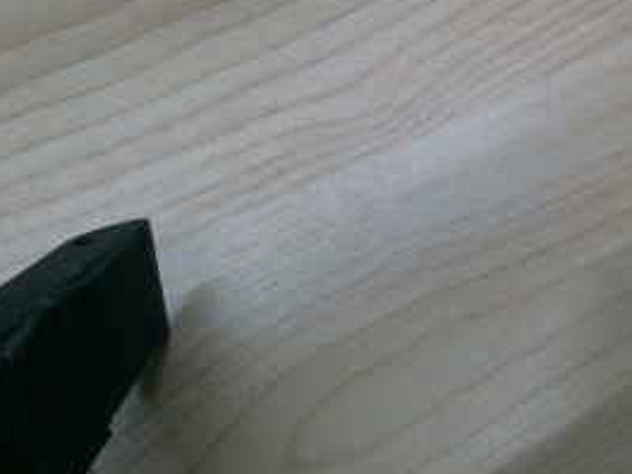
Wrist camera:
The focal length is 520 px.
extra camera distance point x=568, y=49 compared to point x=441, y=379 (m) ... 0.026
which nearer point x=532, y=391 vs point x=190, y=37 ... point x=532, y=391
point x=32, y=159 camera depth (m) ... 0.115
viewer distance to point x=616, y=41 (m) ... 0.114
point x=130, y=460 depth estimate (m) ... 0.089
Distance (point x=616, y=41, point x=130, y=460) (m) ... 0.133
